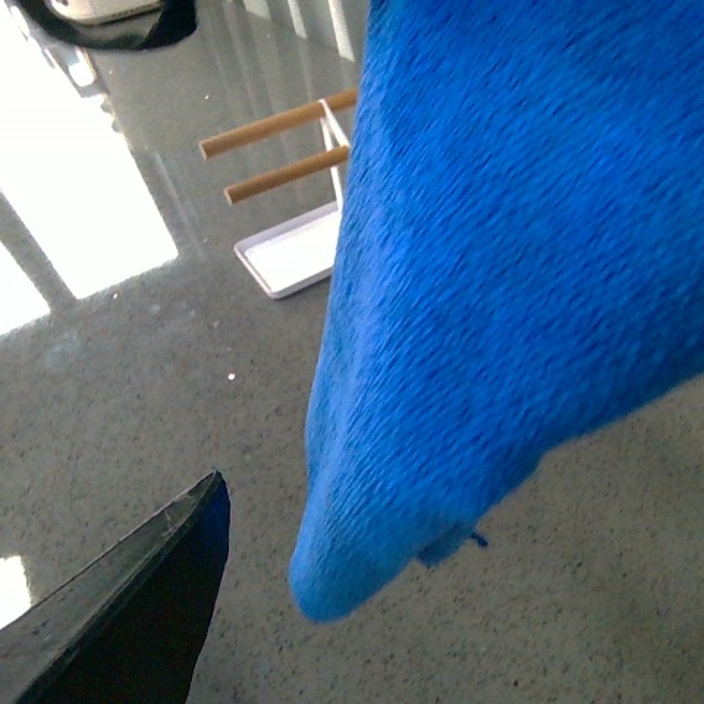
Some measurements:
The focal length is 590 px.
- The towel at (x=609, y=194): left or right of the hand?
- right
